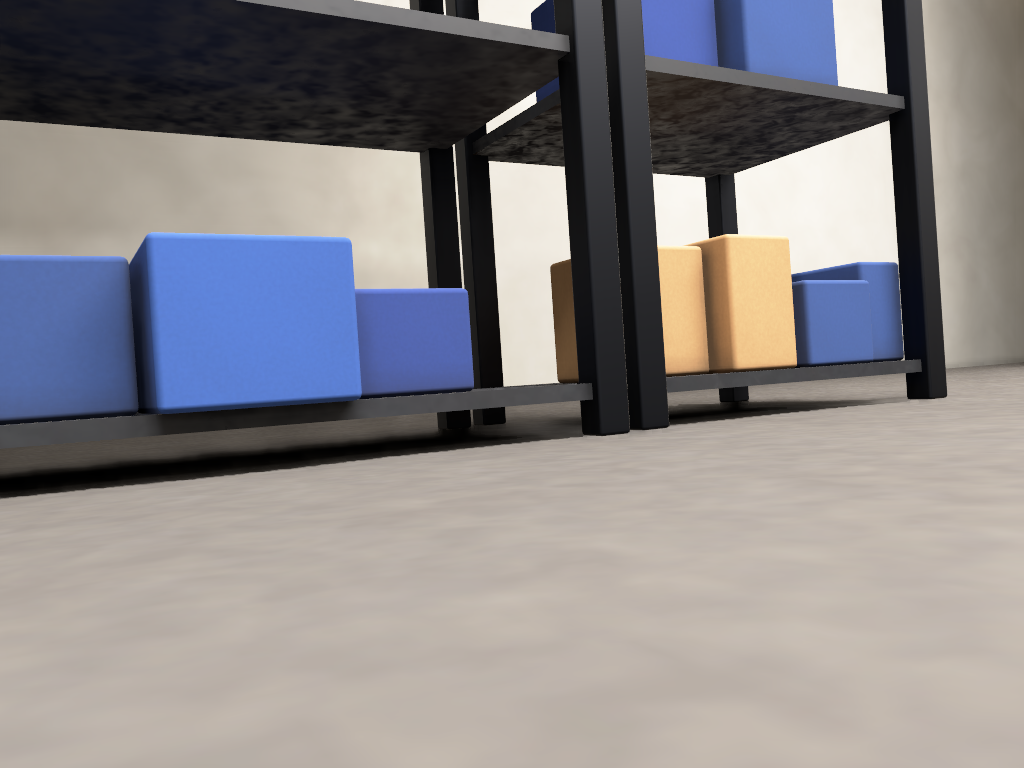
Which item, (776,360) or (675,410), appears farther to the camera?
(675,410)

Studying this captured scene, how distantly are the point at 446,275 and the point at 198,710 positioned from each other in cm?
137.5

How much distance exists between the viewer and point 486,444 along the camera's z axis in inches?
44.54

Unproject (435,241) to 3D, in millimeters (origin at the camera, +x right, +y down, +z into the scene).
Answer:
(-141, -262, 1565)

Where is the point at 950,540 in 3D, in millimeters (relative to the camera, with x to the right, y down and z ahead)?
(192, 68, 372)

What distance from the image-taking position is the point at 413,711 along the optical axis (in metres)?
0.217

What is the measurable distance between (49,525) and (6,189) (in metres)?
2.040

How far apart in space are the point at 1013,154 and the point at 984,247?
23.23 inches

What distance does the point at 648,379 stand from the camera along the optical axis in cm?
120.1

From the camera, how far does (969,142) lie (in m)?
4.341

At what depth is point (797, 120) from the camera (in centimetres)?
154.4

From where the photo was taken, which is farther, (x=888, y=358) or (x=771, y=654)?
(x=888, y=358)

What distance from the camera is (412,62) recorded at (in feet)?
3.761

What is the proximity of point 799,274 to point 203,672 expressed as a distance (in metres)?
1.538

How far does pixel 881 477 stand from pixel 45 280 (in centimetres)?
80.1

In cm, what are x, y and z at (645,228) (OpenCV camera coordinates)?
(19.0, -22.1, 120.6)

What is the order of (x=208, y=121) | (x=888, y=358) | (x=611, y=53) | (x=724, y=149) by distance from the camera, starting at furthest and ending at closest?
(x=724, y=149) > (x=888, y=358) > (x=208, y=121) > (x=611, y=53)

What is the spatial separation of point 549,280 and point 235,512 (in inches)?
99.99

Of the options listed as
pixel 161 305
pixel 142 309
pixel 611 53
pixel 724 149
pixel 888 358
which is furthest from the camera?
pixel 724 149

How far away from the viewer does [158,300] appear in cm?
85.9

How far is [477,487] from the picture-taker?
0.672 meters

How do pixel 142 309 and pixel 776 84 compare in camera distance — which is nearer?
pixel 142 309

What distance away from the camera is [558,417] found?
176.2 cm
